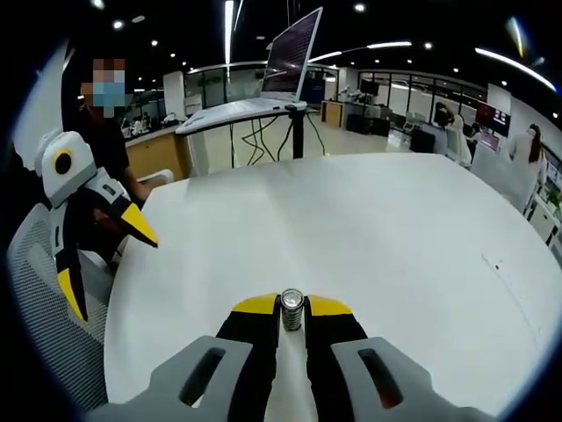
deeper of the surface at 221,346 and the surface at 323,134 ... surface at 323,134
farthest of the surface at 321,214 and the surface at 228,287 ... surface at 321,214
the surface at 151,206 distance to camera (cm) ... 31.3
